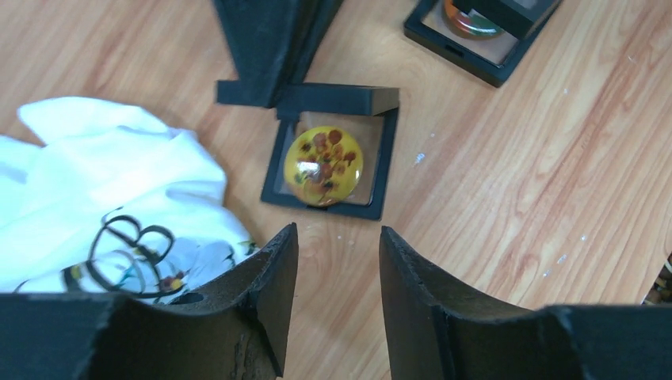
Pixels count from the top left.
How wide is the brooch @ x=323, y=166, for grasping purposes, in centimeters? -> Just about 3.9 cm.
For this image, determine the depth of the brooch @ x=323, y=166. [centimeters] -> 17.9 cm from the camera.
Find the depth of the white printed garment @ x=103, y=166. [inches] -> Looks like 7.7 in.
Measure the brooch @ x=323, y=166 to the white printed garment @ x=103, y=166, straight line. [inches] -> Around 5.1 in.
